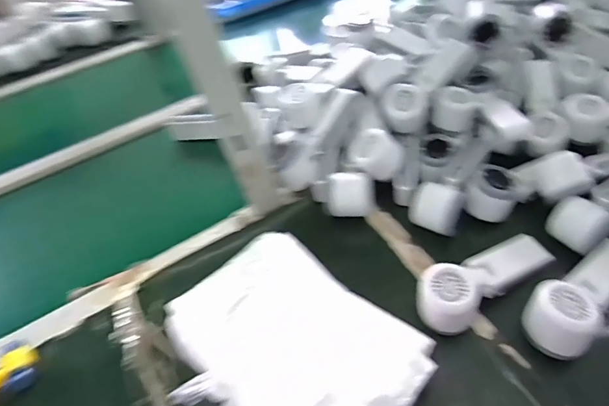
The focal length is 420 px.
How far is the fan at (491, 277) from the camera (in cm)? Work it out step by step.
Endpoints: (423, 322), (531, 236)
Real size: about 15.5 cm
Apparent size = sqrt((531 - 423)^2 + (322 - 236)^2) = 138 px
Distance from the camera = focal length * real size / apparent size = 420 * 15.5 / 138 = 47.2 cm
